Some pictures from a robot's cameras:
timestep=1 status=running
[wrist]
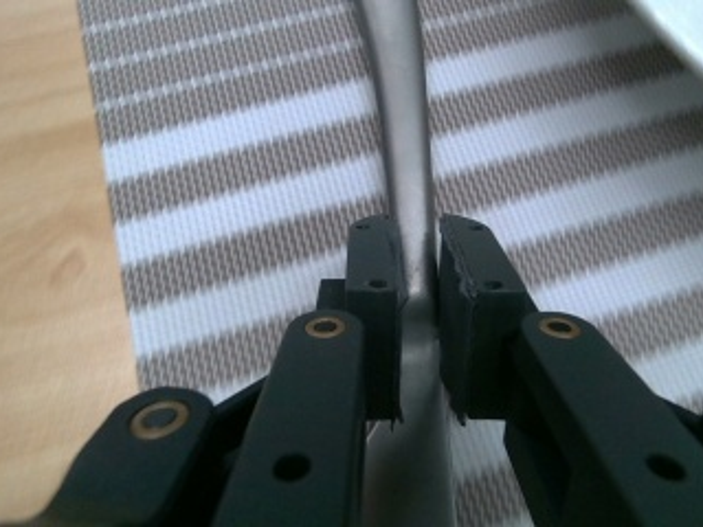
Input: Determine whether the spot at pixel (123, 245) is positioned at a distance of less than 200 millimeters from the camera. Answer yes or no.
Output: yes
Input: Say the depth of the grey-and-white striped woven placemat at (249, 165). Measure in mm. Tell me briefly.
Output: 123 millimeters from the camera.
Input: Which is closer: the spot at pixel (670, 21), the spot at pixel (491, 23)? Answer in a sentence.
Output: Pretty sure it's the spot at pixel (670, 21).
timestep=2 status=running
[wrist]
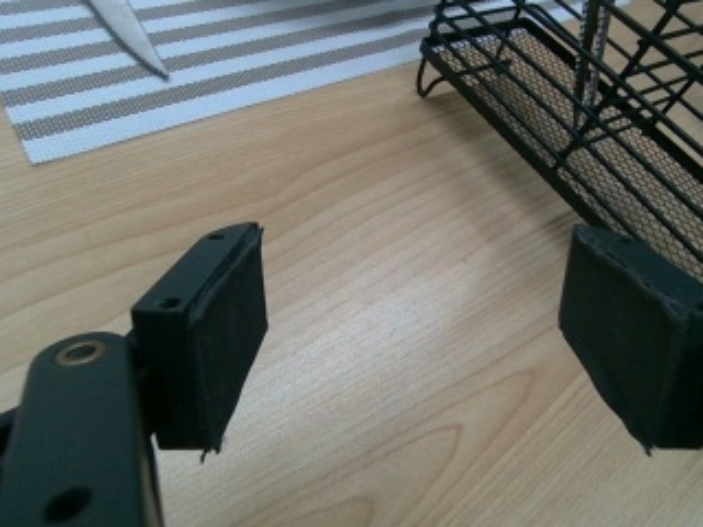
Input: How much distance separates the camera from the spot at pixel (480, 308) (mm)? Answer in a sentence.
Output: The depth is 194 millimeters.
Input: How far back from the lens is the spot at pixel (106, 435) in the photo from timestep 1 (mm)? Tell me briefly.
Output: Depth: 58 millimeters.
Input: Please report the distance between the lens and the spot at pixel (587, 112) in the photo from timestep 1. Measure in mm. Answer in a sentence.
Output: That's 123 millimeters.
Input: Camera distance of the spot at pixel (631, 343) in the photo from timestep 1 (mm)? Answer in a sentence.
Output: I'd estimate 106 millimeters.
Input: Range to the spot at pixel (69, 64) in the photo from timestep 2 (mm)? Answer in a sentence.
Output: The depth is 237 millimeters.
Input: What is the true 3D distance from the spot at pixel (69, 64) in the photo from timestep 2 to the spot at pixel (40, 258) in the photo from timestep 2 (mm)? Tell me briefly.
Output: Somewhere around 111 millimeters.
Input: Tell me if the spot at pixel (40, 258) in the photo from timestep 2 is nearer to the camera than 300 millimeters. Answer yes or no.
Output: yes
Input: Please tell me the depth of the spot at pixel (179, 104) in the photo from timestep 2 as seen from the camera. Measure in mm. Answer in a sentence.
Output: It's 233 millimeters away.
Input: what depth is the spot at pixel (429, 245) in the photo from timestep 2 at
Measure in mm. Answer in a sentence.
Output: The camera is 208 millimeters from the spot at pixel (429, 245) in the photo from timestep 2.
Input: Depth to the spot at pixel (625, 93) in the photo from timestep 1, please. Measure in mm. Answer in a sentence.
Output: I'd say 124 millimeters.
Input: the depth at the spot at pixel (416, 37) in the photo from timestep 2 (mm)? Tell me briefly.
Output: Estimated at 296 millimeters.
